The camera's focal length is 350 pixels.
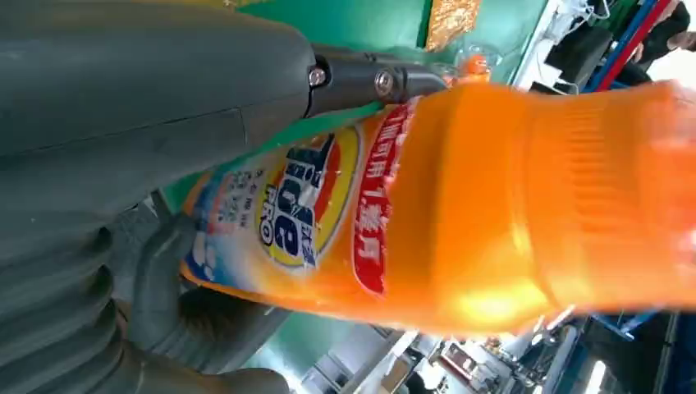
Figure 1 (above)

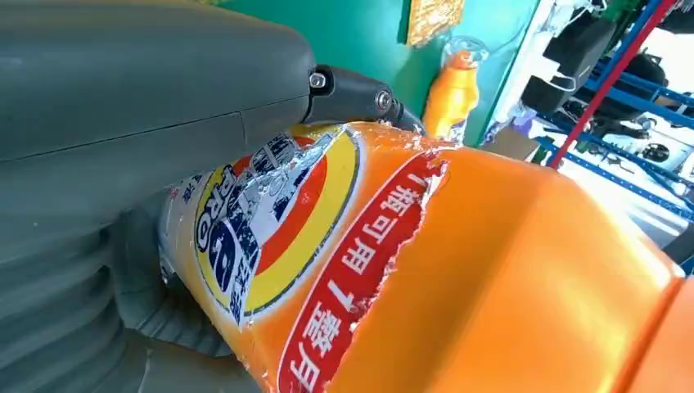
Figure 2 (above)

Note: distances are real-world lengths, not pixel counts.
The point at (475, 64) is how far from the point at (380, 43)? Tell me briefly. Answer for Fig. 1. Looks like 19.0 cm.
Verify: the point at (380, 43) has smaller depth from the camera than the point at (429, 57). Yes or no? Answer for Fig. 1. yes
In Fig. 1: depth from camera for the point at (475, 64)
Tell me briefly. The point at (475, 64) sits about 50.0 cm away.
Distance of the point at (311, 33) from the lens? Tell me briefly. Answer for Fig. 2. Estimated at 31.9 cm.
